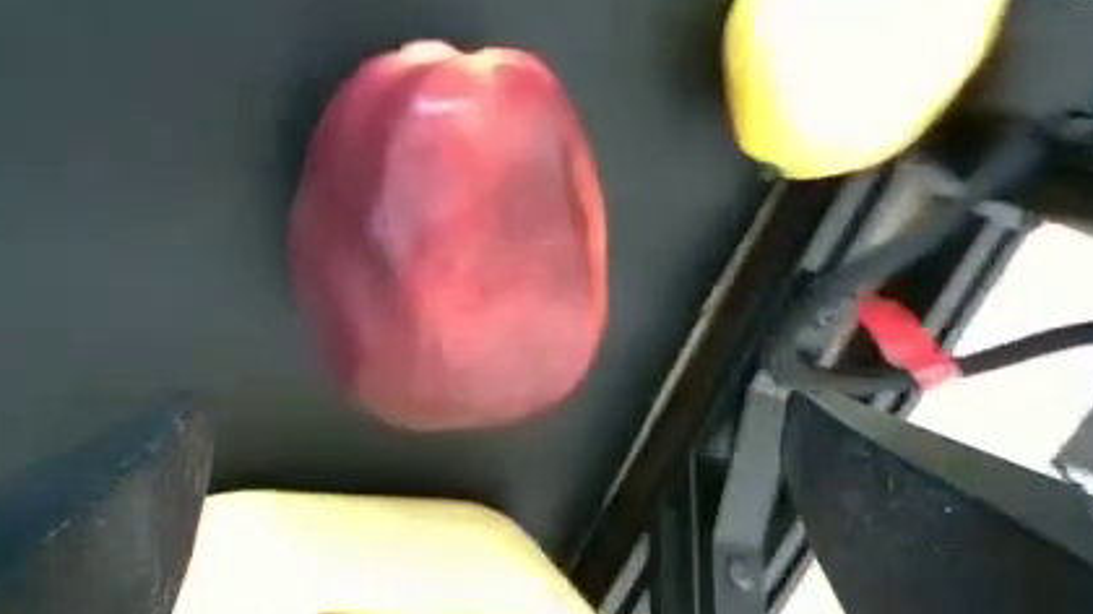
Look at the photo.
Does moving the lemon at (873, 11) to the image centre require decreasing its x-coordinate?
yes
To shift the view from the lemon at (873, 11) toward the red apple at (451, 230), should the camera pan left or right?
left
